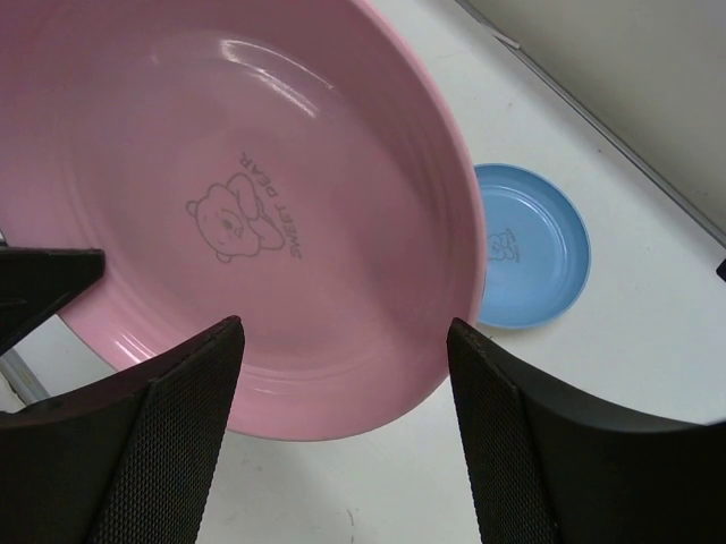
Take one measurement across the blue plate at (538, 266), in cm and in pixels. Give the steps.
Physical span ~ 18.4 cm
Edges: (532, 172), (535, 325)
Span in pixels = sqrt((535 - 532)**2 + (325 - 172)**2) = 153 px
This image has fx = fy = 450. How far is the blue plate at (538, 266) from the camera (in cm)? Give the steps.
Distance = focal length * physical span / span in pixels = 450 * 18.4 / 153 = 54.1 cm
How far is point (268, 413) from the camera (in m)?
0.204
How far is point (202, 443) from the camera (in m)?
0.111
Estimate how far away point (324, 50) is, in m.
0.141
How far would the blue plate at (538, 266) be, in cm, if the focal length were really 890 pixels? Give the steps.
Distance = focal length * physical span / span in pixels = 890 * 18.4 / 153 = 107.0 cm
